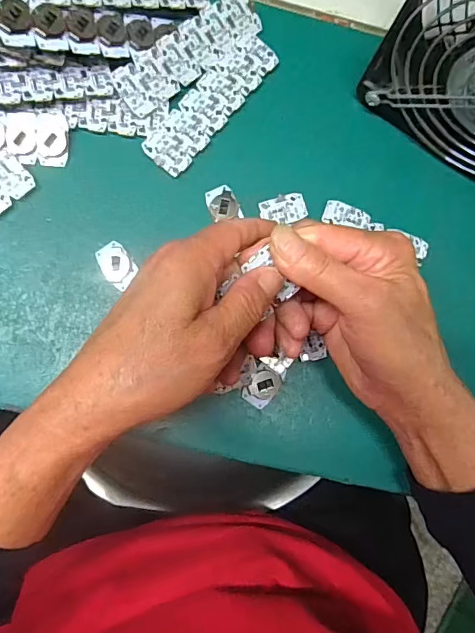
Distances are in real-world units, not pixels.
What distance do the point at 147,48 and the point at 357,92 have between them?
0.137m

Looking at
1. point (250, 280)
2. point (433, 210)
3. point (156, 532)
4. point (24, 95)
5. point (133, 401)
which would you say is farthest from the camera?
point (156, 532)

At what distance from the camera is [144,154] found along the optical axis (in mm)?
294

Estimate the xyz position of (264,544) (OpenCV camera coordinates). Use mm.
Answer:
(21, 172, 354)

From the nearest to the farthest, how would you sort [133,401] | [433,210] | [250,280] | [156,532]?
[133,401]
[250,280]
[433,210]
[156,532]

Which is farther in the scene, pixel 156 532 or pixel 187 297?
pixel 156 532

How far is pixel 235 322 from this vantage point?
20.5 cm

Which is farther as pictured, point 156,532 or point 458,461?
point 156,532

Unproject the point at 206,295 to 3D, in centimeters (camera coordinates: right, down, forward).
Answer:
(-1.3, -0.9, 20.4)

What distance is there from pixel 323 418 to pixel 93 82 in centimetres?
25.1

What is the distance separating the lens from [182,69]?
0.297 m

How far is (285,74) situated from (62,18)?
0.454 feet

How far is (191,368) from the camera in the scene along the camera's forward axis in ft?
0.631

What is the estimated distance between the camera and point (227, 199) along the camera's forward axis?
0.295m

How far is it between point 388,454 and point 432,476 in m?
0.039

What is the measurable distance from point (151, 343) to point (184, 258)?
3.8 centimetres

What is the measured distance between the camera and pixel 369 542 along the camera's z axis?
46.7 cm

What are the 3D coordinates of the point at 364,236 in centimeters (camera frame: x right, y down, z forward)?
(6.2, -3.9, 23.0)

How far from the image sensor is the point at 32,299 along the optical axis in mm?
282

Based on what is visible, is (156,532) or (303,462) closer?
(303,462)

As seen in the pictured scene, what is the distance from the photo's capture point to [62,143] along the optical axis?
289 millimetres

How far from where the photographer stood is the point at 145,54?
289 millimetres

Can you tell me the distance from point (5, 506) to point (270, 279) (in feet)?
0.490
